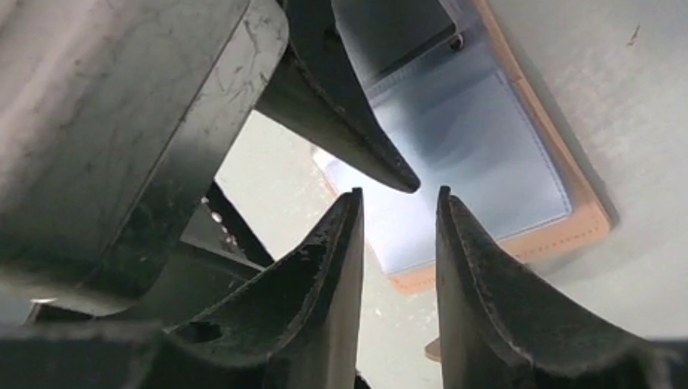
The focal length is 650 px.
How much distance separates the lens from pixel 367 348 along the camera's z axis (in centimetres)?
31.2

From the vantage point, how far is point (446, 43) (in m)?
0.200

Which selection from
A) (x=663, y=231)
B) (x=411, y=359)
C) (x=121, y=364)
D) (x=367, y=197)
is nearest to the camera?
(x=121, y=364)

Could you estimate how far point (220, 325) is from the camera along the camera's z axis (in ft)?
0.256

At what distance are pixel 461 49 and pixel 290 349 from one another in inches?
6.00

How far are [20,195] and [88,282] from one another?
0.072 feet

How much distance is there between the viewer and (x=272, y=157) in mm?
296

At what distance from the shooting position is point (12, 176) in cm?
8.7

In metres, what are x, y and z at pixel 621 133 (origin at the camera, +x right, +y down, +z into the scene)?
(0.084, -0.018, 0.187)

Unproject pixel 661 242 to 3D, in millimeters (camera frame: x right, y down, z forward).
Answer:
(100, 15, 195)

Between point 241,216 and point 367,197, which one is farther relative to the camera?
point 241,216

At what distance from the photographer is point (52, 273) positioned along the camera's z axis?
9.9 centimetres

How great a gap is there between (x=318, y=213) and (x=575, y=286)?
0.388 ft

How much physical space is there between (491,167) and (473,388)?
14.4 cm

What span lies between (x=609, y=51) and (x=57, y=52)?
0.149 meters

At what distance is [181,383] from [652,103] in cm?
17.3

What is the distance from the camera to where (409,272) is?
272 mm

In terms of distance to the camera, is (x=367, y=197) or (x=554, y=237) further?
(x=367, y=197)

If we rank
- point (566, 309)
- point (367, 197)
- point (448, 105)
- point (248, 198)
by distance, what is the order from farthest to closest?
point (248, 198) > point (367, 197) > point (448, 105) > point (566, 309)

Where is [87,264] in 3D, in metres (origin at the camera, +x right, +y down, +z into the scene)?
(-0.039, 0.010, 0.103)

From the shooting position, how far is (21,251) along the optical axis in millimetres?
92

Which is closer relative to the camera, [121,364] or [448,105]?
[121,364]

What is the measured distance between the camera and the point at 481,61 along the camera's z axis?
0.651 feet
